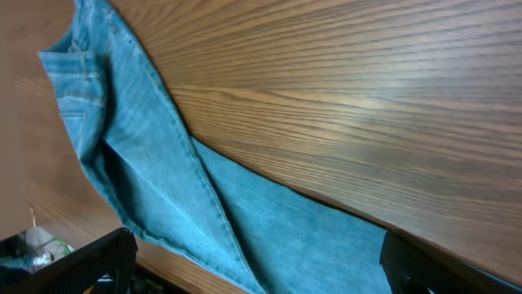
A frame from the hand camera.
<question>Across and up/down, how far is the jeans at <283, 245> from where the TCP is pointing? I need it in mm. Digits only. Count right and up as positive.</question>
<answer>[32, -201]</answer>
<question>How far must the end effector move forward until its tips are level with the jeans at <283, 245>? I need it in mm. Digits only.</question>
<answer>199</answer>
